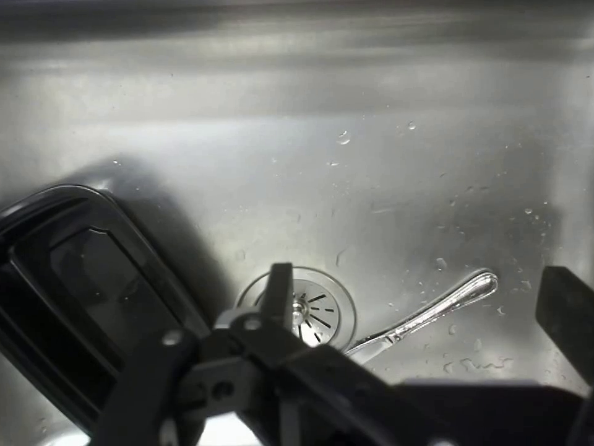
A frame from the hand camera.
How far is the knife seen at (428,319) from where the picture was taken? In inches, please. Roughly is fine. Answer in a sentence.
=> Along the camera's viewing axis, the knife seen at (428,319) is 17 inches out.
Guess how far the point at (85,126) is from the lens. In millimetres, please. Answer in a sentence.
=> The distance between the lens and the point at (85,126) is 374 millimetres.
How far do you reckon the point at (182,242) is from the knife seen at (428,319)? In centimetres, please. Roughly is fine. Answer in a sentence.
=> Measured in 3D, the distance from the point at (182,242) to the knife seen at (428,319) is 24 centimetres.
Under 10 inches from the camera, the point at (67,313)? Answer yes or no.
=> no
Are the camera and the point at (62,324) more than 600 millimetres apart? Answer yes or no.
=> no
